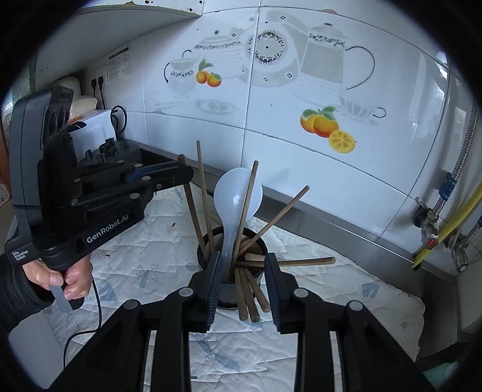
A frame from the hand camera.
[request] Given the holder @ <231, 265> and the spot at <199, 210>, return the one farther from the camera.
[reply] spot at <199, 210>
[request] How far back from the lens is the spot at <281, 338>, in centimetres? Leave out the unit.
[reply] 25.8
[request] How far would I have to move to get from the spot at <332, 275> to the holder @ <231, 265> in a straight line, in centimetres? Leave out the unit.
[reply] 21.9
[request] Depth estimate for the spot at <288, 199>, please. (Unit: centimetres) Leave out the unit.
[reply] 36.5
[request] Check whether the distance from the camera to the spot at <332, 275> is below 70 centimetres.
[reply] yes
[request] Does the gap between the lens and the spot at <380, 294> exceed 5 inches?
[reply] yes
